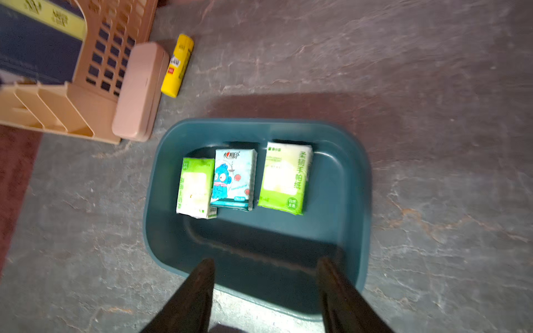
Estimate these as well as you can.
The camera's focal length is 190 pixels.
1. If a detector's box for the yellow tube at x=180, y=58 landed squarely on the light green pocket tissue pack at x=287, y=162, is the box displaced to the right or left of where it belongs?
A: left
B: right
B
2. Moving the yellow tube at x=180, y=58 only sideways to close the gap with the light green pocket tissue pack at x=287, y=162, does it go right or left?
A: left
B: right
B
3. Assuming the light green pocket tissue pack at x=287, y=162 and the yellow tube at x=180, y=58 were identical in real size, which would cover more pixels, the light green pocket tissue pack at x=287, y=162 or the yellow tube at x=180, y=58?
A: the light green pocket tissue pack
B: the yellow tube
A
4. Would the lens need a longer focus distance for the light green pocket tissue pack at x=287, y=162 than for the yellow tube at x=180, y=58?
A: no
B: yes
A
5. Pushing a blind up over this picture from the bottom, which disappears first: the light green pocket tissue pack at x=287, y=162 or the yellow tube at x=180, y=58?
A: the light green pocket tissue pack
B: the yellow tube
A
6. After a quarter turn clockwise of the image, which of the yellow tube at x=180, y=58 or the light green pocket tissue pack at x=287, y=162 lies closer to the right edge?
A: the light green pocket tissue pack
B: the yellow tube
B
